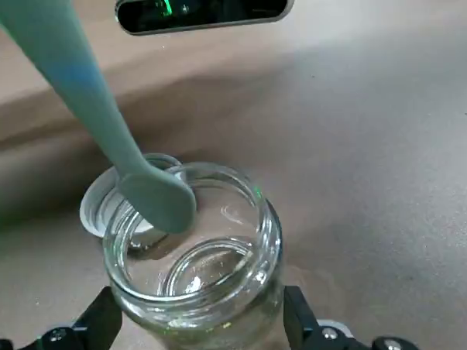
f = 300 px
end effector lateral offset to the spoon at 89,101 (centimeters): left by 4
gripper-frame up/down to the spoon at 89,101 (centimeters): up by 9
